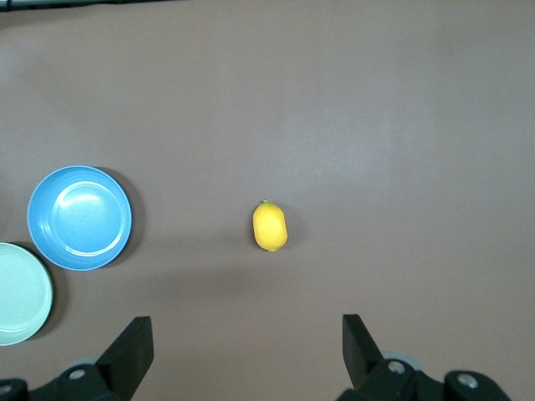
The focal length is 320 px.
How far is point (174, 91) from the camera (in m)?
0.611
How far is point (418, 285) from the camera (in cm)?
61.3
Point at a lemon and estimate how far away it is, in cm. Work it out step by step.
Position in the image: (268, 216)
Edges: (266, 199), (273, 251)
Apparent size = sqrt((273 - 266)^2 + (251 - 199)^2) = 52 px
Actual size: about 9.2 cm
Distance = focal length * actual size / apparent size = 320 * 9.2 / 52 = 56.6 cm
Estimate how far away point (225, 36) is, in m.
0.602
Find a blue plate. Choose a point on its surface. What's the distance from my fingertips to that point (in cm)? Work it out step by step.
Where the fingertips would meet: at (248, 319), depth: about 16.4 cm
Blue plate: at (78, 209), depth: about 62.3 cm
Ahead = object depth - fingertip depth = 62.3 - 16.4 = 45.9 cm
Right of the fingertips: about -35.9 cm
Down from the fingertips: about -4.5 cm
Distance = sqrt(ahead^2 + right^2 + down^2) = sqrt(45.9^2 + (-35.9)^2 + (-4.5)^2) = 58.4 cm
